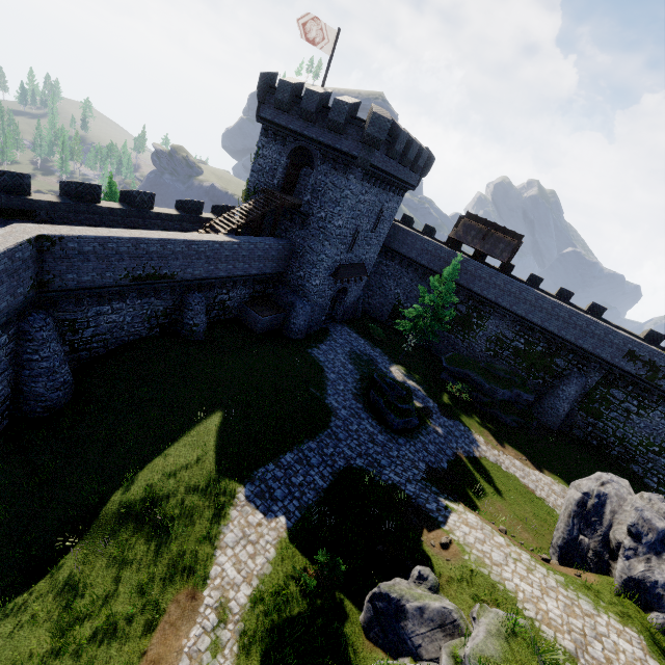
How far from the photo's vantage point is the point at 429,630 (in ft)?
34.2

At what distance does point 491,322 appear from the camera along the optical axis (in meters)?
33.5

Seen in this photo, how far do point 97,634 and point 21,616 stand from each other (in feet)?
8.46

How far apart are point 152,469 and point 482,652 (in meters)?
13.4

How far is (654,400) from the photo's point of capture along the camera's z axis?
28.0 meters

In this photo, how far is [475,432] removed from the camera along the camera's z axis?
25641 mm

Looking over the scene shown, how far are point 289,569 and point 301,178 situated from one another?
96.9ft

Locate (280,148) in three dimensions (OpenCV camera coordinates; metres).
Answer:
(-4.10, -14.40, 25.97)

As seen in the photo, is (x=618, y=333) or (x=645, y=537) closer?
(x=645, y=537)

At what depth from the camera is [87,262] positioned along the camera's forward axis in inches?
603

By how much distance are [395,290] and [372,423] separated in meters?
20.5

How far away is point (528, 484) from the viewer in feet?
73.7

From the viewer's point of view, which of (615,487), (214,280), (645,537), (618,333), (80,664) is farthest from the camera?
(618,333)

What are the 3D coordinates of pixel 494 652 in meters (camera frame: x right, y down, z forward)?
(4.27, 8.45, 8.79)

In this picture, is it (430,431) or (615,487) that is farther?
(430,431)

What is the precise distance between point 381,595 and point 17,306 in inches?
684

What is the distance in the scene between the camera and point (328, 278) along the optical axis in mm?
28125

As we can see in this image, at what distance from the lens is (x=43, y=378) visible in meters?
15.4

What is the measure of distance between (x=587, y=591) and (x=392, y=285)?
3008cm

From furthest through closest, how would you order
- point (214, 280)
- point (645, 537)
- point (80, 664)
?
point (214, 280), point (645, 537), point (80, 664)

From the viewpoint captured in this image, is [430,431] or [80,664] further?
[430,431]

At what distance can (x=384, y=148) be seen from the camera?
23141 millimetres

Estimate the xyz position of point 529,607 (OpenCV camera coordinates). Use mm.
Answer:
(6625, 9247, 11188)
